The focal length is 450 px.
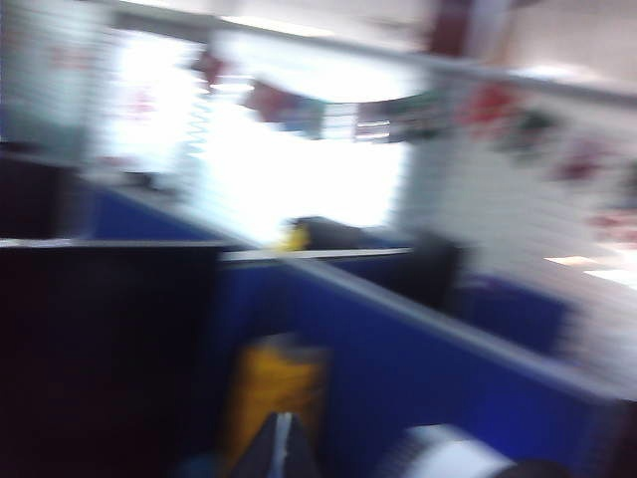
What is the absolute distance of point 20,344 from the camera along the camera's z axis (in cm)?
34.5

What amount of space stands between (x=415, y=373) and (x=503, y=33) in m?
1.745

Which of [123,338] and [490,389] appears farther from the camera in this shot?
[490,389]

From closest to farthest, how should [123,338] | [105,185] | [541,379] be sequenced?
[123,338], [541,379], [105,185]

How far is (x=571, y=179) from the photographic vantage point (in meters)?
1.819

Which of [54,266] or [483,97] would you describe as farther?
[483,97]

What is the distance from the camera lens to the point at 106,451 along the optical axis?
1.491 ft

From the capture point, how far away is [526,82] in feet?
6.268

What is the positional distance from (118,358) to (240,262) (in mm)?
422

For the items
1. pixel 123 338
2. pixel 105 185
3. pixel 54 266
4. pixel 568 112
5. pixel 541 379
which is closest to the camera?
pixel 54 266

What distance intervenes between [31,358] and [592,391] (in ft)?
2.383

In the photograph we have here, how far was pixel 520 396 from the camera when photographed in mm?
729

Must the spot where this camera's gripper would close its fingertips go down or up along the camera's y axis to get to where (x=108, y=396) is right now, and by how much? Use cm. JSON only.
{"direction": "down", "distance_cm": 11.2}

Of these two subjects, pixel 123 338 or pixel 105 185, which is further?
pixel 105 185

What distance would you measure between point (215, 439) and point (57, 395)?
58.0cm

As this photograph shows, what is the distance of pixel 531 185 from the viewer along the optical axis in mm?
1887

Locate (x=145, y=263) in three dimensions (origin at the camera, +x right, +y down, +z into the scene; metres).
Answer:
(-0.172, 0.022, 0.431)

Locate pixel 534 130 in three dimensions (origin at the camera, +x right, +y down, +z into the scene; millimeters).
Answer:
(866, -455, 1892)

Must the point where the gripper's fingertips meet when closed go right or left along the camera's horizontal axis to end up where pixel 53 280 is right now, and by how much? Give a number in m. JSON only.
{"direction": "left", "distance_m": 0.204}

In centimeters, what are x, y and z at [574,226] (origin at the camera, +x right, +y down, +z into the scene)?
(98.7, -5.4, 181.1)

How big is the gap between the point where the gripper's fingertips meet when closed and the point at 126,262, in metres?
0.360

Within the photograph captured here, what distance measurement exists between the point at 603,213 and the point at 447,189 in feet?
2.015

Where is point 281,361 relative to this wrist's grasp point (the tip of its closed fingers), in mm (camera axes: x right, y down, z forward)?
(-70, 173, 688)

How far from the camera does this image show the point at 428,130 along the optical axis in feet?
6.922

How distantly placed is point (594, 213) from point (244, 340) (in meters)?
1.527

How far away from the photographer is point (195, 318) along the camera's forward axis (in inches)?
20.46

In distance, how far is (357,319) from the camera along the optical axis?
86.8cm
